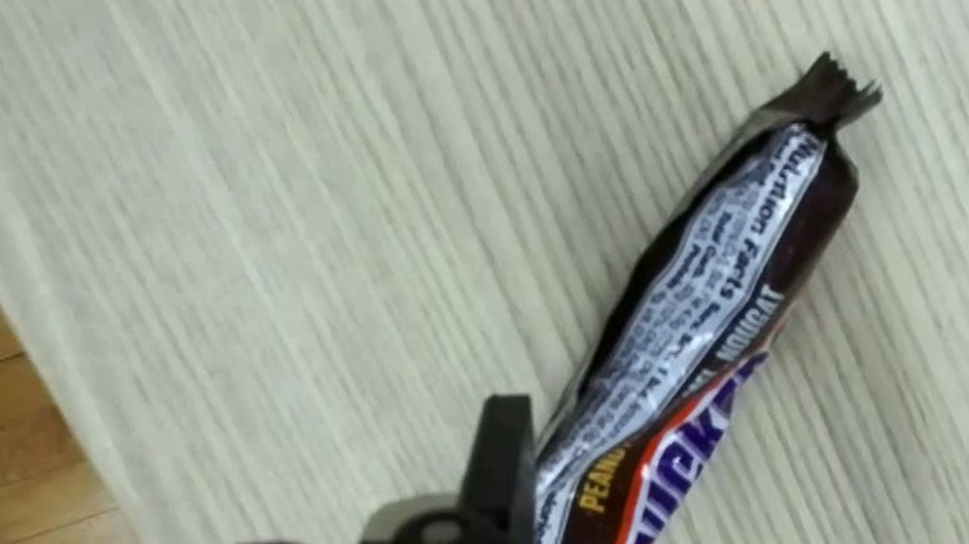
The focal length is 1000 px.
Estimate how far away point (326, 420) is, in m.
0.222
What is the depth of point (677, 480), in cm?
19.7
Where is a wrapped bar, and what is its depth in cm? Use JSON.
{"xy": [695, 342], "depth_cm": 18.1}
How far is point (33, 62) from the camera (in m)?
0.206
